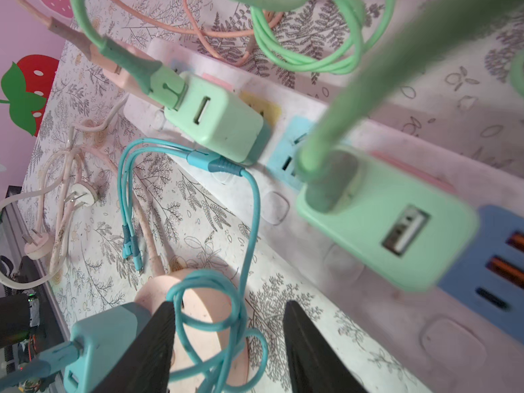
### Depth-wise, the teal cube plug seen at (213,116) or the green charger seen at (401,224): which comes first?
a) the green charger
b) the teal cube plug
a) the green charger

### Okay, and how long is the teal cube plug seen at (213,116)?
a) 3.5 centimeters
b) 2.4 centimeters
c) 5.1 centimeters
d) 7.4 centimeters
c) 5.1 centimeters

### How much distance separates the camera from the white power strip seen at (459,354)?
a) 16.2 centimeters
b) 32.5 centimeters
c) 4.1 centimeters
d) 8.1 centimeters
d) 8.1 centimeters

